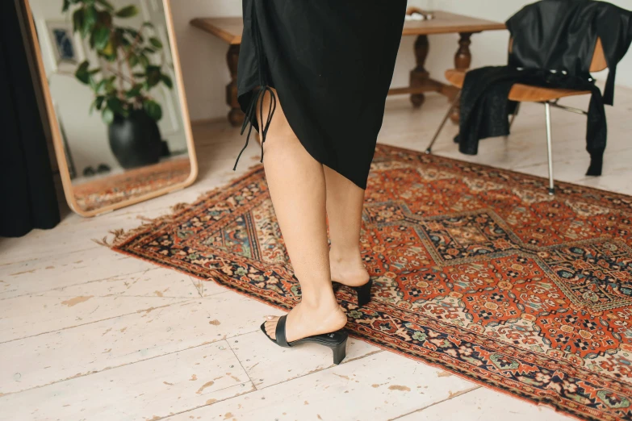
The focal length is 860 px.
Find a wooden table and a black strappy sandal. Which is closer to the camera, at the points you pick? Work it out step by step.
Wooden table: pixel (411, 27), depth ≈ 308.8 cm
Black strappy sandal: pixel (320, 339), depth ≈ 173.1 cm
Compare the depths: 173.1 < 308.8
Answer: black strappy sandal
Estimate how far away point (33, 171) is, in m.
2.31
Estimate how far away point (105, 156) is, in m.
2.61
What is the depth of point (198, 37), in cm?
330.3
